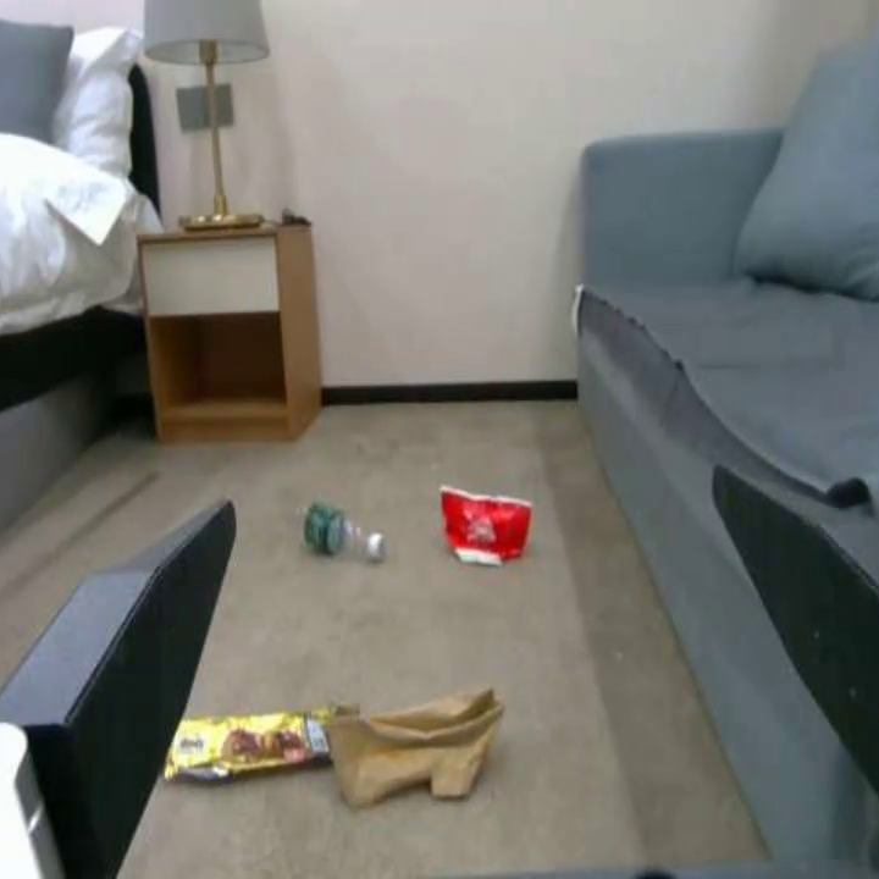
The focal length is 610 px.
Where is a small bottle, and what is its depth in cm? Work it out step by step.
Position in the image: (342, 535)
Edge pixels: (304, 520), (382, 559)
Span in the image = √((382 - 304)² + (559 - 520)²) = 87 px
Real span ≈ 15.1 cm
Distance = focal length · real span / span in the image = 610 · 15.1 / 87 = 105.9 cm
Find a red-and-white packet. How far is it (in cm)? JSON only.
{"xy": [486, 524], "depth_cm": 105.2}
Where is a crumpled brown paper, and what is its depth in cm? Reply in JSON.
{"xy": [415, 751], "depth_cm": 63.2}
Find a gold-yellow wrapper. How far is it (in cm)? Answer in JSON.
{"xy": [244, 744], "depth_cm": 67.6}
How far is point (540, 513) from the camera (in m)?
1.210
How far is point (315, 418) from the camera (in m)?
1.850
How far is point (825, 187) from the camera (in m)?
1.170
